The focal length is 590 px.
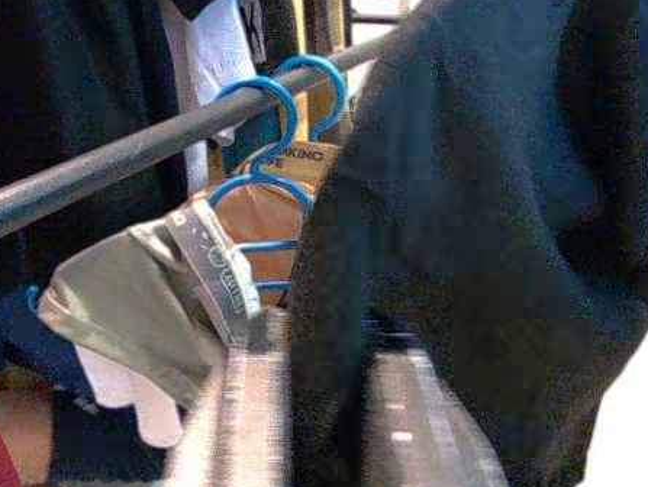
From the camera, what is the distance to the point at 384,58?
0.294 ft

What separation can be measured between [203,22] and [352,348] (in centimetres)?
45.3

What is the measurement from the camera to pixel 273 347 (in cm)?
7.9

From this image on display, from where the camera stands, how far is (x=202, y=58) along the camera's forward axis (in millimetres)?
486

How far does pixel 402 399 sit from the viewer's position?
0.075 meters

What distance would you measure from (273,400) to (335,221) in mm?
28

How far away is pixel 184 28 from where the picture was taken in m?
0.486

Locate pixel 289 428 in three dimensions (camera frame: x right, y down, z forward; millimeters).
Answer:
(-5, 23, 75)

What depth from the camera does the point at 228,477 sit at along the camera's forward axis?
0.207 feet

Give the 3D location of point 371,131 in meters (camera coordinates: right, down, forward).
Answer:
(0.007, -0.016, 0.088)

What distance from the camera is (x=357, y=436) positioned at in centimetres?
8.2

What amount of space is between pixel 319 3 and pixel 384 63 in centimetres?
54.8

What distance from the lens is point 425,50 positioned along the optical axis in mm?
98

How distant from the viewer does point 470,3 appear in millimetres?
109

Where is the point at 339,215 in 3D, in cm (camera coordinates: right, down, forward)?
(0.2, -0.4, 8.6)

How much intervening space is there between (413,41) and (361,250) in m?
0.035
